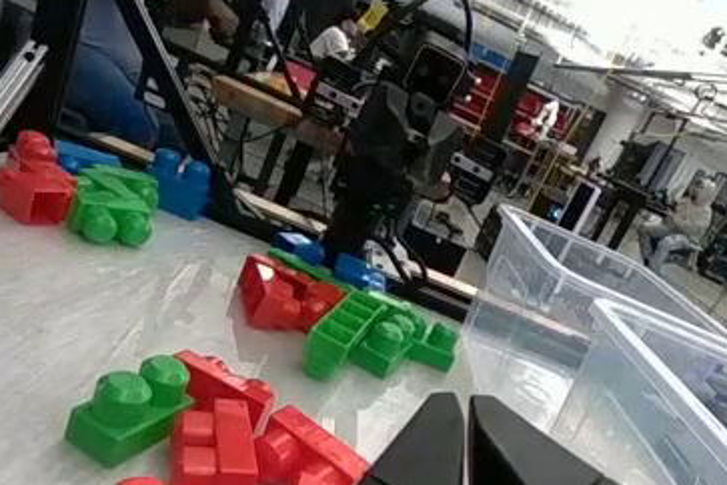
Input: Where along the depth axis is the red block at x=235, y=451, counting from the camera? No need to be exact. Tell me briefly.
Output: Its depth is about 33 cm.
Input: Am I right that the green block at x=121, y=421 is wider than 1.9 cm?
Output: Yes
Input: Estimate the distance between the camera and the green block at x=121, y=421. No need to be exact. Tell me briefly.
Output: The camera is 32 cm from the green block at x=121, y=421.
